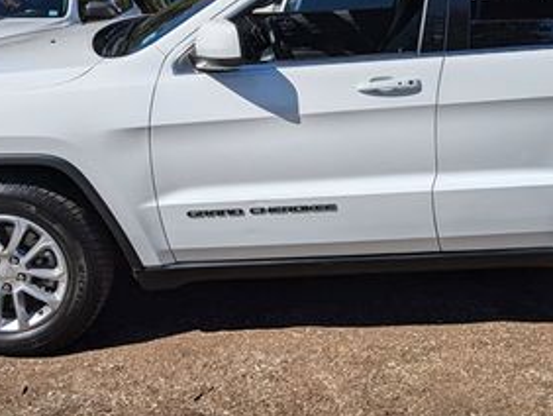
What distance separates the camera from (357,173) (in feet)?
14.4

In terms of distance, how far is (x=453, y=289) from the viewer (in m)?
5.31

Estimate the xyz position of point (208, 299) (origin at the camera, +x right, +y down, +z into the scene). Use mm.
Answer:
(-319, 433, 5350)

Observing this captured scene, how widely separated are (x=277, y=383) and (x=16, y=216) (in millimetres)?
1234

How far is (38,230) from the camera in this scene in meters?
4.54

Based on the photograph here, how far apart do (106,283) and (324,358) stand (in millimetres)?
943

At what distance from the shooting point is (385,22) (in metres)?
4.73

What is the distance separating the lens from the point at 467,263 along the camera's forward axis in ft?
14.8

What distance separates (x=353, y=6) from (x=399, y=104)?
0.93m

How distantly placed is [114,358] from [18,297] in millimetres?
467

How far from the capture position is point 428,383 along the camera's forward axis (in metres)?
4.34

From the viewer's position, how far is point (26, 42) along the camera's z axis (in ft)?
16.7

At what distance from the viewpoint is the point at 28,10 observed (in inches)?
373

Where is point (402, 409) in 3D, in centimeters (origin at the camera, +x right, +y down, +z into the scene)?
(48, 75, 416)

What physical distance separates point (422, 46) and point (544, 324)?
140cm

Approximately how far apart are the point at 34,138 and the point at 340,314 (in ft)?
5.26

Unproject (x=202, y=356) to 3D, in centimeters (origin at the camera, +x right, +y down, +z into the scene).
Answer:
(-30, 62, 470)

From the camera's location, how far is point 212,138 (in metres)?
4.37
